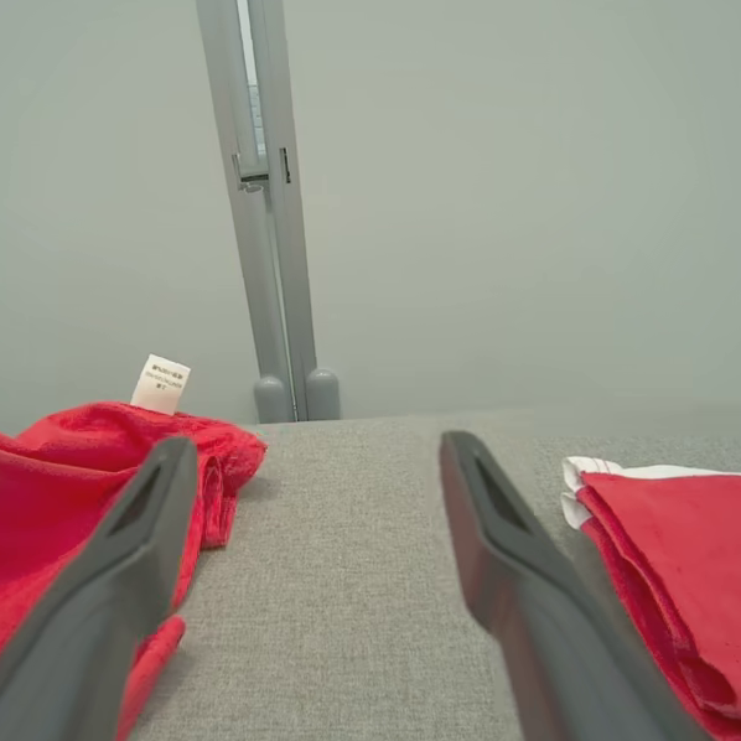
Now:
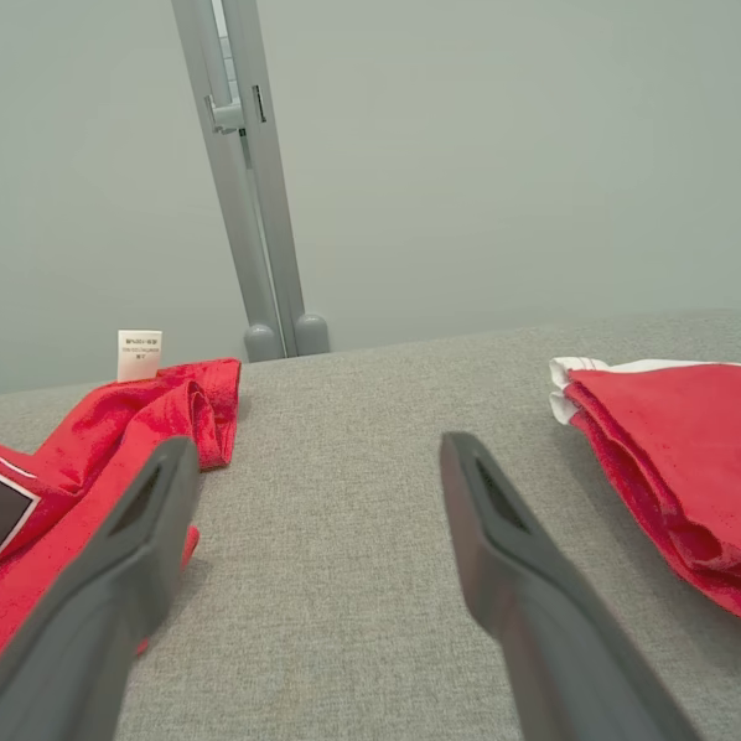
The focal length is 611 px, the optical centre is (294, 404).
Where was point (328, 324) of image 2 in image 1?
[340, 380]
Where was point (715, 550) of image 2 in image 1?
[729, 697]
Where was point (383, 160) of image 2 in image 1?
[403, 227]
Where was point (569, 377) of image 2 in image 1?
[582, 479]
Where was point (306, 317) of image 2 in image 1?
[318, 372]
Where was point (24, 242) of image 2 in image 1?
[40, 282]
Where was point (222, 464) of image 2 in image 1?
[221, 541]
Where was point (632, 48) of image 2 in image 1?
[659, 135]
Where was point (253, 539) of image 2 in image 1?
[245, 628]
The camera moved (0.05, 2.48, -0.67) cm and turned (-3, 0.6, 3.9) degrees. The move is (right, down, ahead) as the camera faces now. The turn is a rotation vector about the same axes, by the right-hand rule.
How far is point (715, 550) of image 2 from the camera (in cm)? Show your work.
In image 1: (729, 697)
Lens distortion: too large to triangulate
Depth: about 20.8 cm
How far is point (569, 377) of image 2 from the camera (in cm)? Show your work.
In image 1: (582, 479)
Lens distortion: small
With the camera's turn undone = (582, 479) rotated by (3, -0.6, -3.9) degrees = (576, 427)
Disparity in y = 427 - 377 = 50 px
Pixels from centre = 427 - 404 = 23 px
Depth = (focal length * move down - pixels from centre * move ahead) / disparity = (611 * 2.48 - 23 * (-0.67)) / 50 = (1515.28 - (-15.41)) / 50 = 1530.69 / 50 = 30.6 cm
